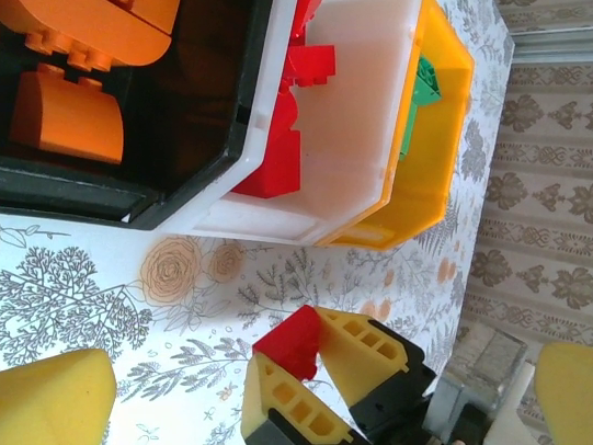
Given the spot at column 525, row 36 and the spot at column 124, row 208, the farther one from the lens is the spot at column 525, row 36.
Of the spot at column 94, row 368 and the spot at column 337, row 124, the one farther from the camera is the spot at column 337, row 124.
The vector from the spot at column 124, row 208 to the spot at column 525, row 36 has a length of 771 millimeters.
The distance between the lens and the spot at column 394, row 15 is 259 millimeters.
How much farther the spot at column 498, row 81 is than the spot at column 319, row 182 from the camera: 383 millimeters.
